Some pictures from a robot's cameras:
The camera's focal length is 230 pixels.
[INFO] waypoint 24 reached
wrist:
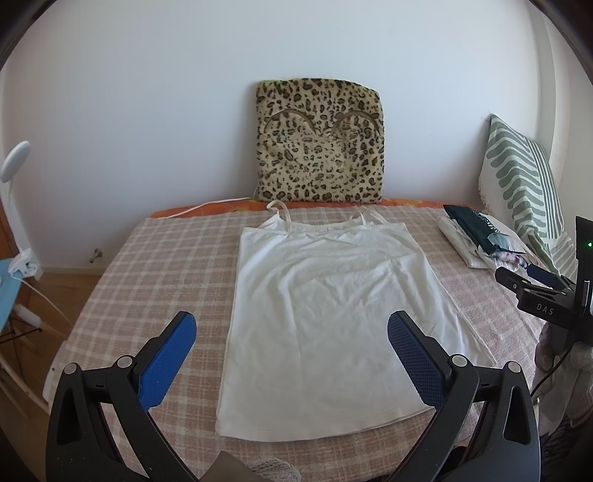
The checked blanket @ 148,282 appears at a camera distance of 36.5 centimeters.
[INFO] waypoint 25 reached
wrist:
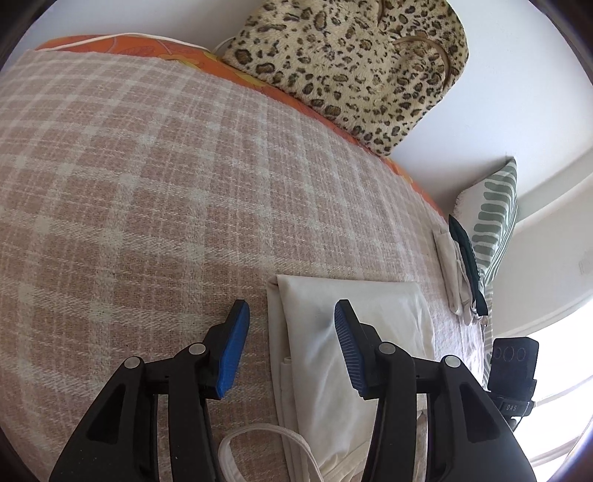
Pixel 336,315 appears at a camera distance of 11.6 centimeters.
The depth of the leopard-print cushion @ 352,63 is 26.0 centimeters.
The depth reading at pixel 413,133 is 47.7 centimeters.
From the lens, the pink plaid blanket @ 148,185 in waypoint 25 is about 11.4 centimeters away.
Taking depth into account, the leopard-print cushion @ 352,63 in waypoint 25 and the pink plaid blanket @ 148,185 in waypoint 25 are 33.8 centimeters apart.
